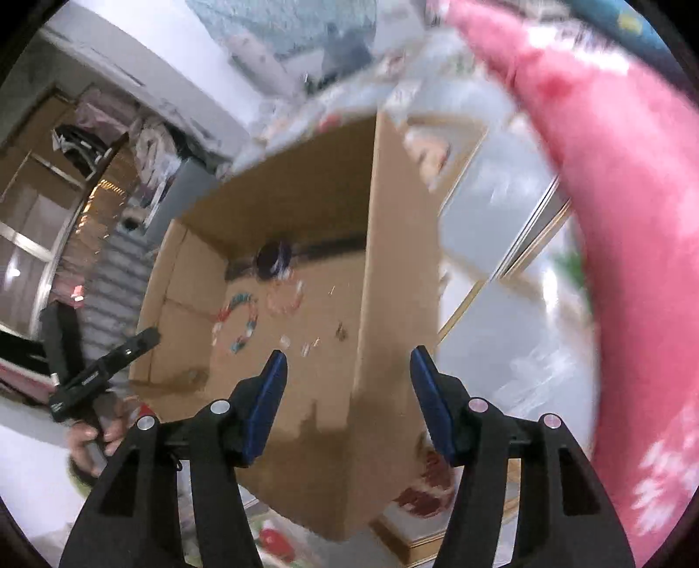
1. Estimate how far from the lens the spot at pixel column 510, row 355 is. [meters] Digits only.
0.144
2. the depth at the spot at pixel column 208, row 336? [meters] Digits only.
0.318
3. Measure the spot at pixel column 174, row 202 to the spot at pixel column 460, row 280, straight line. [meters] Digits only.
1.638
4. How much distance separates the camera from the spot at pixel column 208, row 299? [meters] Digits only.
0.325
